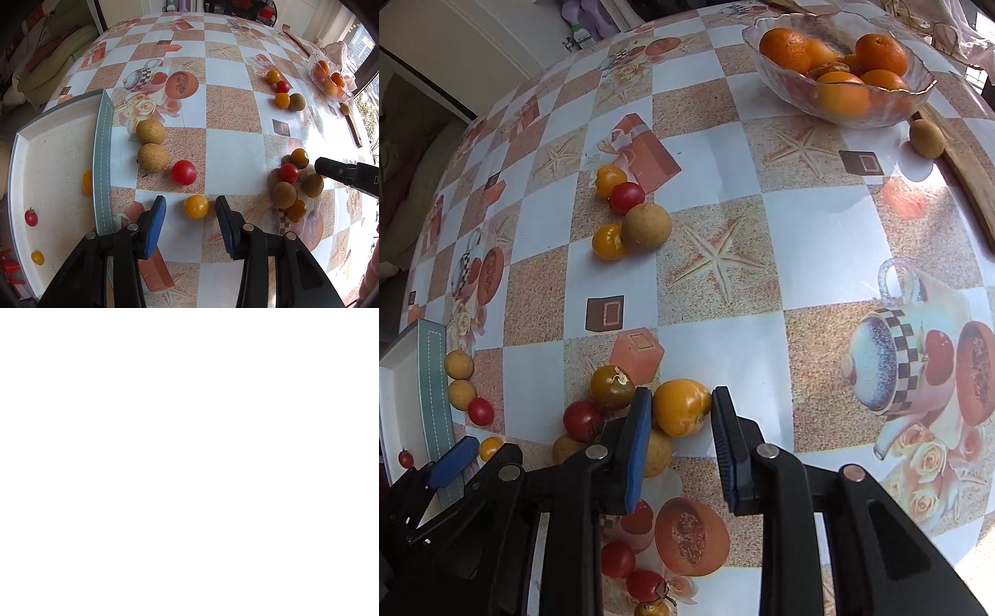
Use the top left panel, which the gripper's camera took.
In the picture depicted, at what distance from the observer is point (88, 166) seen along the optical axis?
13.0cm

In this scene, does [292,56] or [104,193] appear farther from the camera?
[292,56]

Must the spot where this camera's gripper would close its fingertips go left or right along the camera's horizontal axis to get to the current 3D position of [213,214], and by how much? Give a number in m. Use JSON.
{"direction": "right", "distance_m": 0.020}

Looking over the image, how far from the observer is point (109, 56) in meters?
0.20

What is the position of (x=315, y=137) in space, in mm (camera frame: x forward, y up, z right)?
(148, 34, 175)

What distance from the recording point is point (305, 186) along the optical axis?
0.13m

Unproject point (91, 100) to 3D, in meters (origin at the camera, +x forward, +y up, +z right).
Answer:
(0.130, 0.072, -0.116)

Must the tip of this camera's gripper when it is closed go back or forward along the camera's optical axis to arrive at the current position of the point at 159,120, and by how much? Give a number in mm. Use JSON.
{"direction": "forward", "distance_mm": 20}

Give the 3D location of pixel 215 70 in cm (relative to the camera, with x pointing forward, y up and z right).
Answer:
(17.5, 12.8, 3.4)

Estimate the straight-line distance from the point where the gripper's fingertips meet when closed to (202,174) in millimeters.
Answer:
26

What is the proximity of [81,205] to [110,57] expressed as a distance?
0.26 m

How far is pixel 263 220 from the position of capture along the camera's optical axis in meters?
0.12

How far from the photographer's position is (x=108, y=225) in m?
0.10

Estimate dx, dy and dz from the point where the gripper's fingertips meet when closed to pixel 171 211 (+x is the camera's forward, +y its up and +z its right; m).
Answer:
(-0.007, -0.010, -0.017)

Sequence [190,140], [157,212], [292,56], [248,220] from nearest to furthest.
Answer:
[157,212] → [248,220] → [190,140] → [292,56]

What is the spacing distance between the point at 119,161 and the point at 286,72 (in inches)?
11.72

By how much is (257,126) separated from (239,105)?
0.104 ft

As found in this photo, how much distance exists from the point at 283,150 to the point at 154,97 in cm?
16.3

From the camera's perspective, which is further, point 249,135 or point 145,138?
point 249,135

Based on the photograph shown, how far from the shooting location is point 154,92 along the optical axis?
16.2cm

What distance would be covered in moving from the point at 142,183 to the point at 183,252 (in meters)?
0.07

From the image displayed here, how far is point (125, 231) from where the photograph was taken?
2.74 inches

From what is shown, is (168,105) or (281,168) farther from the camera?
(168,105)

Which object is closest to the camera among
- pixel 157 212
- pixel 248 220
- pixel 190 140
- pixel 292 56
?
pixel 157 212

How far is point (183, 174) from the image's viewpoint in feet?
0.38

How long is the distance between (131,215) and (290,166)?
0.16 m

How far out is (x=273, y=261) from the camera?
0.11 metres
